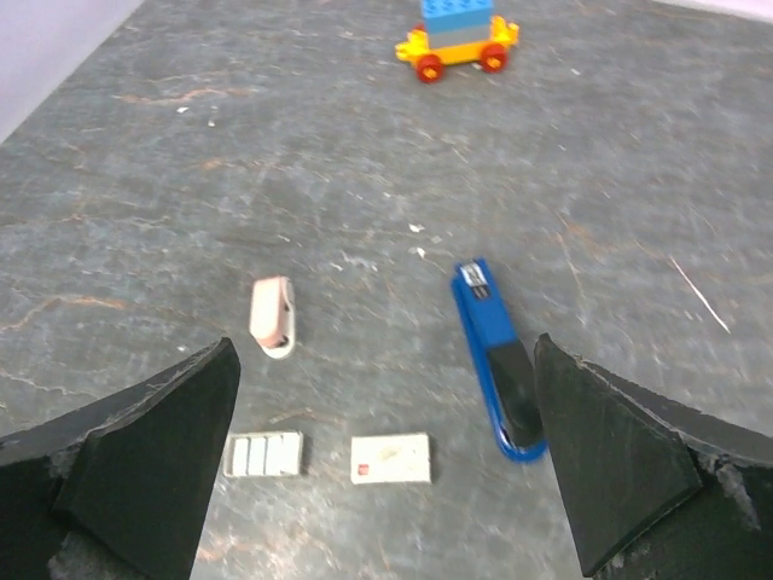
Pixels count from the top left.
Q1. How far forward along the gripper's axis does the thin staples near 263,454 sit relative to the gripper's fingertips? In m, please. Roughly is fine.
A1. 0.07

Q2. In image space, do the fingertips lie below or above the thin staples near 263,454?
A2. above

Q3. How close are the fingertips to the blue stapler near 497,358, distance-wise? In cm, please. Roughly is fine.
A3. 21

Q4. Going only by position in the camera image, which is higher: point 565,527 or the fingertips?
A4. the fingertips

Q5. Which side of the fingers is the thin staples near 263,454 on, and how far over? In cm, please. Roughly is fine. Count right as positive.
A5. -9

